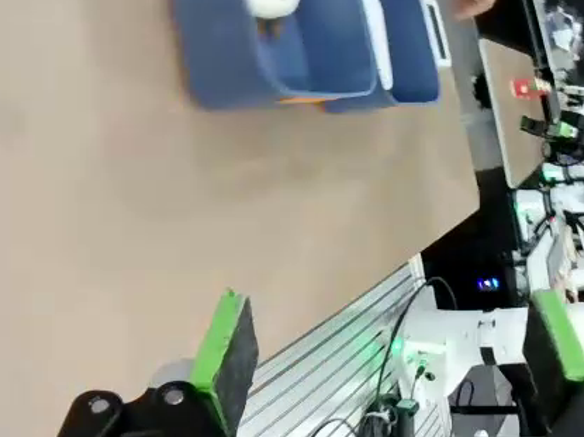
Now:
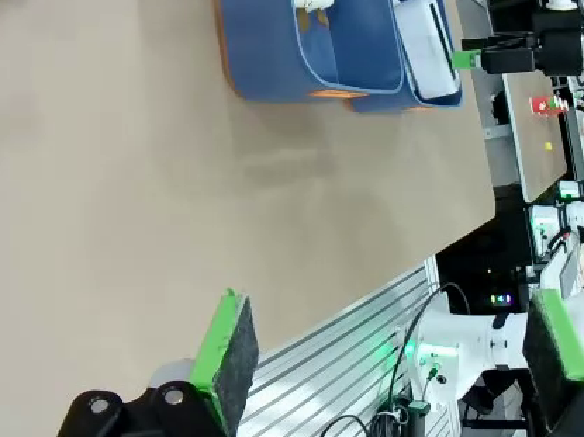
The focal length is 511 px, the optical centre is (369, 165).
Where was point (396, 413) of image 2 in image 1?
[384, 414]
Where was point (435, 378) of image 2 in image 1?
[423, 376]
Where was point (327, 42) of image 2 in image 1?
[292, 45]
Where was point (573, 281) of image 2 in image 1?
[560, 263]
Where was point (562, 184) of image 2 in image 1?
[545, 167]
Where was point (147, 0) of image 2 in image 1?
[96, 12]
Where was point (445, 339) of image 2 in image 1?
[432, 336]
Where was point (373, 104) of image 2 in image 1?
[345, 106]
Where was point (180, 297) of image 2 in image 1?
[147, 326]
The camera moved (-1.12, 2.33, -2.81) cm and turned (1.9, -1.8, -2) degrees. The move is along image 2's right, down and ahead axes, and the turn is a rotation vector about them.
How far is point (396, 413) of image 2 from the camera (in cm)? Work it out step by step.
In image 1: (384, 414)
Lens distortion: too large to triangulate
Depth: about 86.9 cm
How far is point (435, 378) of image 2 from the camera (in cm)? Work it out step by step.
In image 1: (423, 376)
Lens distortion: too large to triangulate
Depth: about 96.8 cm
